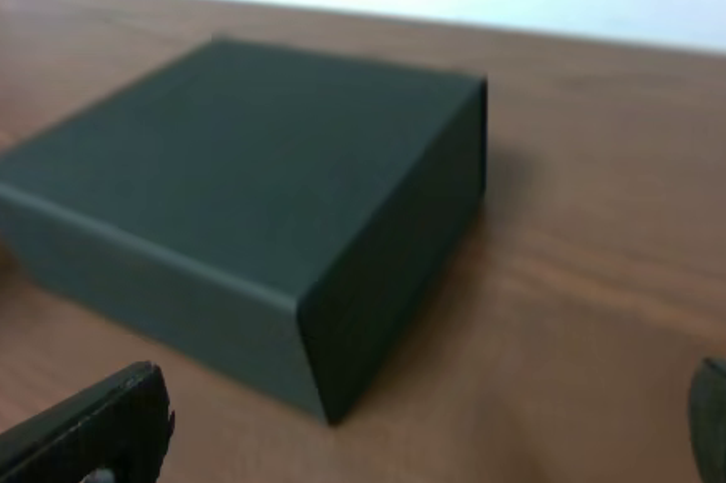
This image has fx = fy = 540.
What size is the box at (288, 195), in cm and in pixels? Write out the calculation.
Physical size ≈ 21.0 cm
Edge pixels: (96, 103), (439, 267)
Size in the image = √((439 − 96)² + (267 − 103)²) = 380 px
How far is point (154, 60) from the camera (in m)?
0.55
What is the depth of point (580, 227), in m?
0.32
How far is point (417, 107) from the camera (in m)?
0.28
